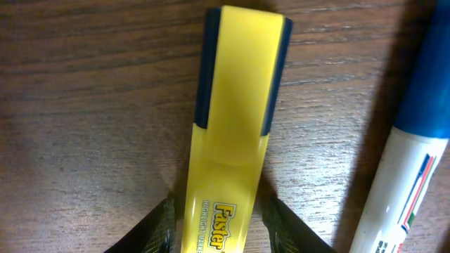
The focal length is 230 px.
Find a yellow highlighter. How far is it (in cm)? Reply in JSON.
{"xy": [247, 34], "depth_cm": 5.8}
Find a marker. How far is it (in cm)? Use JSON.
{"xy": [419, 136], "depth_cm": 7.0}
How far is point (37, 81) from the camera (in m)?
0.078
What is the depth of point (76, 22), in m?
0.071
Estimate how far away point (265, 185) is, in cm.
9.3
